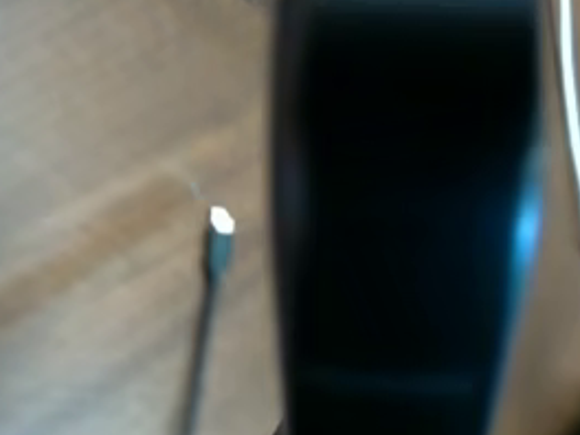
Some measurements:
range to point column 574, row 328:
600 mm
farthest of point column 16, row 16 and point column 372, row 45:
point column 16, row 16
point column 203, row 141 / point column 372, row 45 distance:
284 mm
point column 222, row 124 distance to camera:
334 mm
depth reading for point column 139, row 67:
302 mm
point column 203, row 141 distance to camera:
327 mm
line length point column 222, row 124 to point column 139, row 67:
49 mm
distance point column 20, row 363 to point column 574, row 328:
472 mm
